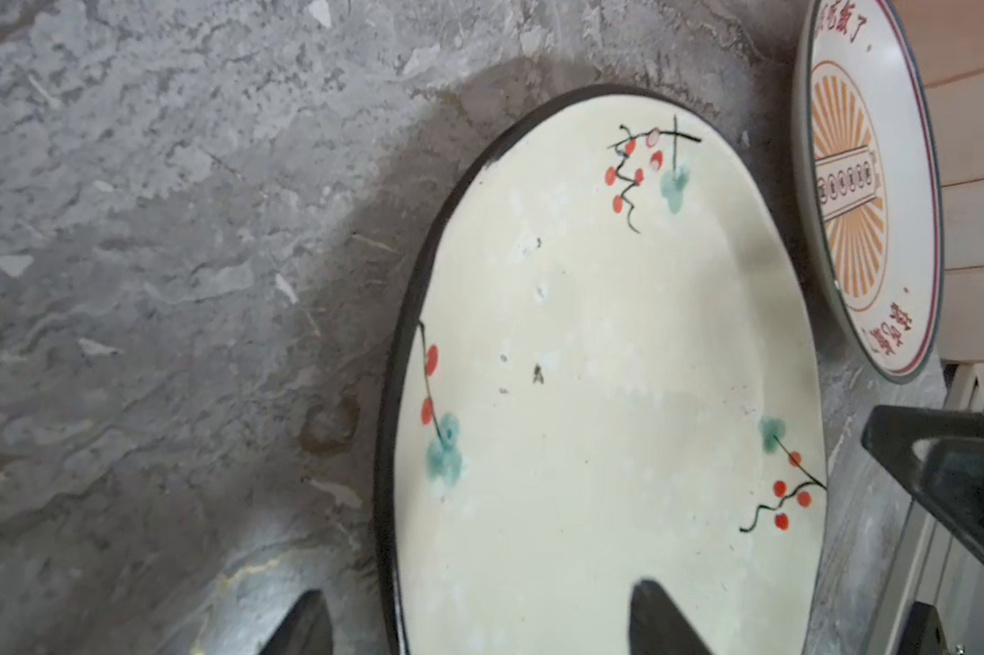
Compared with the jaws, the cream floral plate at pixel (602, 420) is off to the right.
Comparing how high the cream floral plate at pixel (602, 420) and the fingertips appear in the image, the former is higher.
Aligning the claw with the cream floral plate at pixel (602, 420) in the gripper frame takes 3.4 centimetres right and 2.7 centimetres down.
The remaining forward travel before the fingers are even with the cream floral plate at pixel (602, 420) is 7.5 centimetres.
